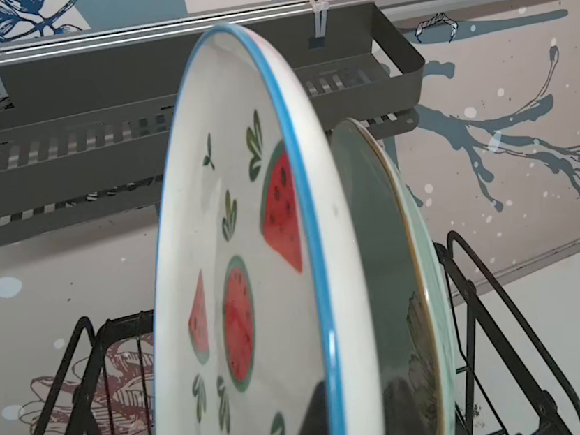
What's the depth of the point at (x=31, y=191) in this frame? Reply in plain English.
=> About 33.6 centimetres.
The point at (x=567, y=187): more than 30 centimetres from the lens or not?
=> yes
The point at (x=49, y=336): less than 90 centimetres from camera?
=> yes
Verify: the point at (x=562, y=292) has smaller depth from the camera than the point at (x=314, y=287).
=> no
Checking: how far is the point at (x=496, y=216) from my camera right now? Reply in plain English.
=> It's 68.8 centimetres away.
